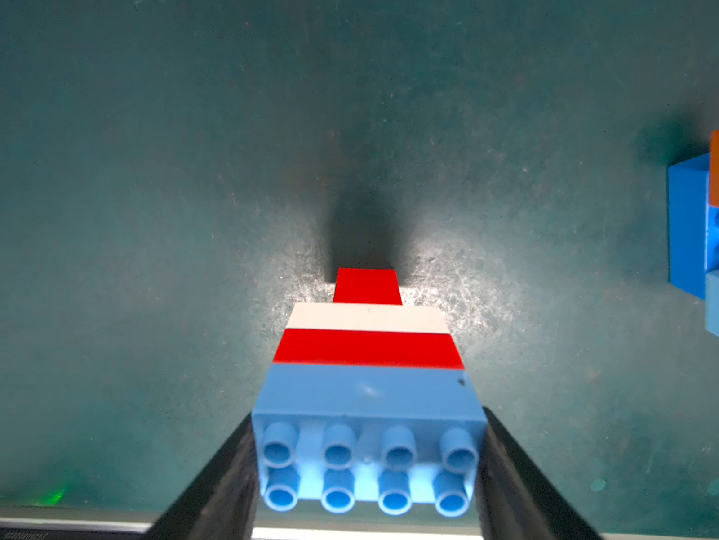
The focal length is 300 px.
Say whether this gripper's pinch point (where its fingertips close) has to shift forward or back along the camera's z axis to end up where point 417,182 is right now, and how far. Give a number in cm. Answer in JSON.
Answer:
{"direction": "forward", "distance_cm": 5.1}

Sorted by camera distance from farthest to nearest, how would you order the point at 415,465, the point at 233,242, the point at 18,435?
1. the point at 18,435
2. the point at 233,242
3. the point at 415,465

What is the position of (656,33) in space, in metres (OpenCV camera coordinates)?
(0.125, -0.093, 0.122)

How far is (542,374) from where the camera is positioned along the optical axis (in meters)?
0.186

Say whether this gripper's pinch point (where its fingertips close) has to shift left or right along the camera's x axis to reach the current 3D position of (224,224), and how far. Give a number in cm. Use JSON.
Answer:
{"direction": "left", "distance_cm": 7.2}

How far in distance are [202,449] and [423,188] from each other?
223mm

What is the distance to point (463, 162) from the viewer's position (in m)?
0.144

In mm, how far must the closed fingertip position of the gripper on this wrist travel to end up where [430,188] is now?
106

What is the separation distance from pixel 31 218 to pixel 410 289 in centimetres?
20.4

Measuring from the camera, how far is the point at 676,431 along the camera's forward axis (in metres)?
0.199

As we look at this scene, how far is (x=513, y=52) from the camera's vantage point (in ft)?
0.417

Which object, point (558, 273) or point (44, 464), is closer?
point (558, 273)

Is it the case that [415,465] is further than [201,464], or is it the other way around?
[201,464]

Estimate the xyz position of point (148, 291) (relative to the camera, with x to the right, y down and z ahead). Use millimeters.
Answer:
(-120, 11, 174)

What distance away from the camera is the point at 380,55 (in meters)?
0.129

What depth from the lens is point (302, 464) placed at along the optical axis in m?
0.080

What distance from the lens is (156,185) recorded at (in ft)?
0.500

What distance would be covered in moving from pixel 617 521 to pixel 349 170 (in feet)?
1.042

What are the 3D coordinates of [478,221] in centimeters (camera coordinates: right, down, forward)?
(6.1, -2.4, 15.4)

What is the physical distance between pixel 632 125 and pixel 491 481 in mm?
156

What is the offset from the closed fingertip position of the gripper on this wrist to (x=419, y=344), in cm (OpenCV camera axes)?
(1.7, -2.6, 0.0)

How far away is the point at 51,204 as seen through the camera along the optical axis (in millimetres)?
158

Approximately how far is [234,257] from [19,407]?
192 mm

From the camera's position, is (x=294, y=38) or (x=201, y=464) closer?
(x=294, y=38)

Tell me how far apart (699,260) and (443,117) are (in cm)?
13.7

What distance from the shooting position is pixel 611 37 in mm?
124

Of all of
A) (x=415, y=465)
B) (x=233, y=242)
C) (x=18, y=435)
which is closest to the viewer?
(x=415, y=465)
